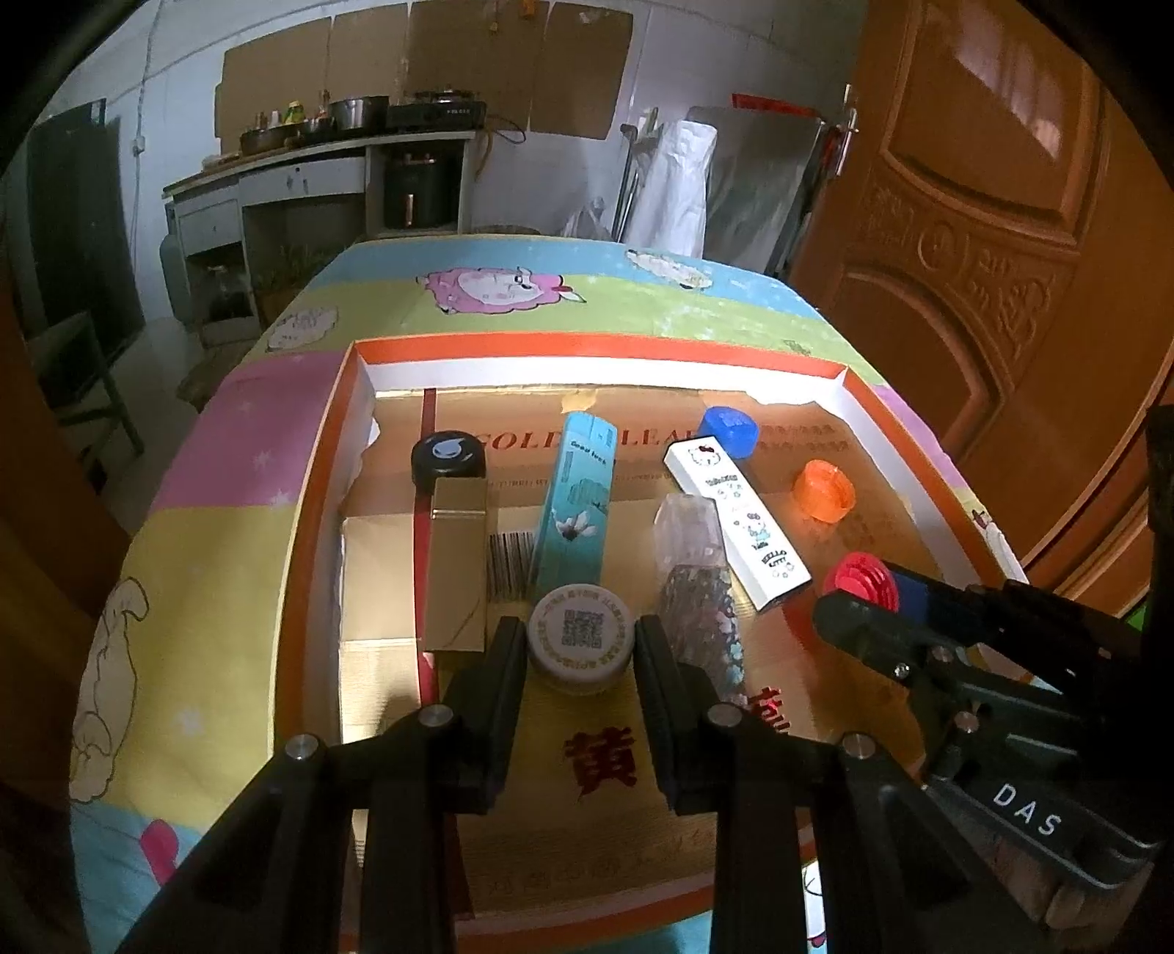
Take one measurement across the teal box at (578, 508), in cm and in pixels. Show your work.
Real span ≈ 2.3 cm
Edge pixels: (543, 504), (608, 512)
Span in the image = √((608 - 543)² + (512 - 504)²) = 65 px
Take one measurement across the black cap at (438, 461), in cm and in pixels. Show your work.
Real span ≈ 2.9 cm
Edge pixels: (412, 470), (483, 446)
Span in the image = √((483 - 412)² + (470 - 446)²) = 75 px
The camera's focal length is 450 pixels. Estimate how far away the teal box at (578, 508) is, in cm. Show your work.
Distance from the camera = focal length · real span / span in the image = 450 · 2.3 / 65 = 15.9 cm
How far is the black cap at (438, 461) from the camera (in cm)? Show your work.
Distance from the camera = focal length · real span / span in the image = 450 · 2.9 / 75 = 17.4 cm
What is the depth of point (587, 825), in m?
0.104
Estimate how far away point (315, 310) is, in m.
0.272
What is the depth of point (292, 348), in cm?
23.3
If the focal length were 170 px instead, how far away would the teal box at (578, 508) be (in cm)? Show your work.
Distance from the camera = focal length · real span / span in the image = 170 · 2.3 / 65 = 6.0 cm
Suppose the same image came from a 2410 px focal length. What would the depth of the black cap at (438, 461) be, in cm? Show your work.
Distance from the camera = focal length · real span / span in the image = 2410 · 2.9 / 75 = 93.2 cm
